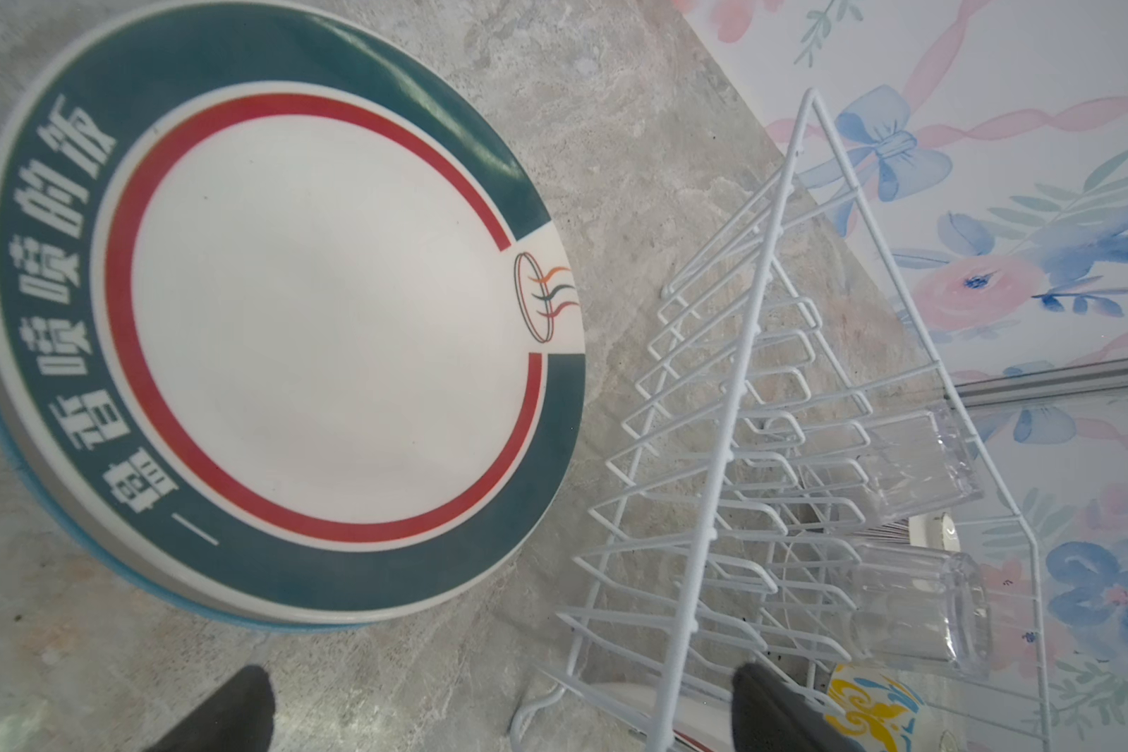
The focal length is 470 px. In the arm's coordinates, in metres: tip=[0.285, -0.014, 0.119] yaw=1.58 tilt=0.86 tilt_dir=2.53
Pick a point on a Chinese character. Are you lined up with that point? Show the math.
Chinese character: at (70, 132)
Spot straight below the gripper: (375, 630)
Offset right in the image ≈ -0.089 m
Offset up in the image ≈ 0.125 m
Image right, in the arm's axes = (cos(yaw), sin(yaw)) = (cos(1.58), sin(1.58)) = (-0.009, 1.000)
Image up, in the arm's axes = (-sin(yaw), cos(yaw)) = (-1.000, -0.009)
Move = offset right · image right + offset up · image up = -0.089 · (-0.009, 1.000) + 0.125 · (-1.000, -0.009) = (-0.124, -0.090) m
New position = tip + move = (0.285, -0.014) + (-0.124, -0.090) = (0.161, -0.104) m
Distance to move = √((-0.124)² + (-0.090)²) = 0.153 m
Lined up (within 0.02 m)? 0.153 ≥ 0.02, so no
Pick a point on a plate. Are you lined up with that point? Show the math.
Plate: at (276, 329)
Spot straight below the gripper: (375, 630)
Offset right in the image ≈ -0.031 m
Offset up in the image ≈ 0.097 m
Image right, in the arm's axes = (cos(yaw), sin(yaw)) = (cos(1.58), sin(1.58)) = (-0.009, 1.000)
Image up, in the arm's axes = (-sin(yaw), cos(yaw)) = (-1.000, -0.009)
Move = offset right · image right + offset up · image up = -0.031 · (-0.009, 1.000) + 0.097 · (-1.000, -0.009) = (-0.097, -0.032) m
New position = tip + move = (0.285, -0.014) + (-0.097, -0.032) = (0.188, -0.046) m
Distance to move = √((-0.097)² + (-0.032)²) = 0.102 m
Lined up (within 0.02 m)? 0.102 ≥ 0.02, so no
